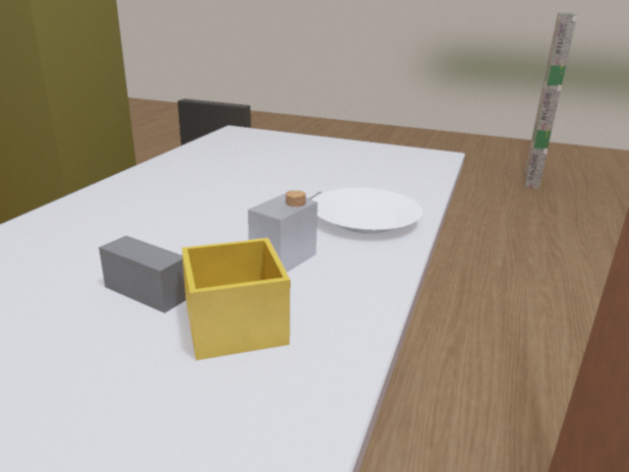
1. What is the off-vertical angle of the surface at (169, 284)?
0 deg
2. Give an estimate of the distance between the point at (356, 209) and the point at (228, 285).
38.7 cm
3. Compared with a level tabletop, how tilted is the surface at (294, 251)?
90 deg
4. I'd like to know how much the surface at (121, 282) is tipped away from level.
90 deg
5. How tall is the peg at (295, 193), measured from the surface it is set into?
1.3 cm
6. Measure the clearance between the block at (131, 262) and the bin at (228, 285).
1.1 cm
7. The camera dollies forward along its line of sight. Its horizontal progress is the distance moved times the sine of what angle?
65 deg
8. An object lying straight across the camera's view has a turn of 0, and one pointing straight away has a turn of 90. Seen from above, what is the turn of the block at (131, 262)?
32 deg
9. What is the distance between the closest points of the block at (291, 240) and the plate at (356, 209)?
5.8 cm
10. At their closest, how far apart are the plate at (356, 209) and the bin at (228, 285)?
17.6 cm
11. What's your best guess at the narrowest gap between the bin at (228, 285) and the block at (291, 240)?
4.7 cm
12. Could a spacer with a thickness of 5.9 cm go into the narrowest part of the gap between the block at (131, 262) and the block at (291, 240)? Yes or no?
yes
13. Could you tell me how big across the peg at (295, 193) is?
2.5 cm
